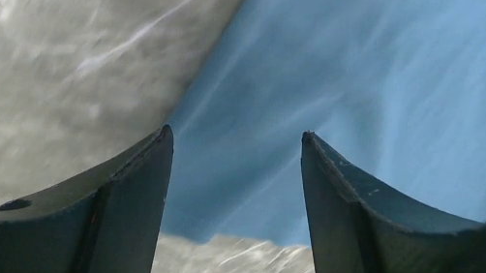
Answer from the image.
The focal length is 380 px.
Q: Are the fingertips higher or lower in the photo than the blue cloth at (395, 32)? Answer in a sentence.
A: The fingertips are lower in the photo.
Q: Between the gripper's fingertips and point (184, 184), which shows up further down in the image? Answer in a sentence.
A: Point (184, 184) is further down in the image.
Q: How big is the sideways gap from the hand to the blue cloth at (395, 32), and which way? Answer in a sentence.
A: The lateral offset of the blue cloth from the gripper fingertips is 9.3 cm to the right.
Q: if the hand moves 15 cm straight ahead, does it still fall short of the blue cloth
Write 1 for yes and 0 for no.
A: 0
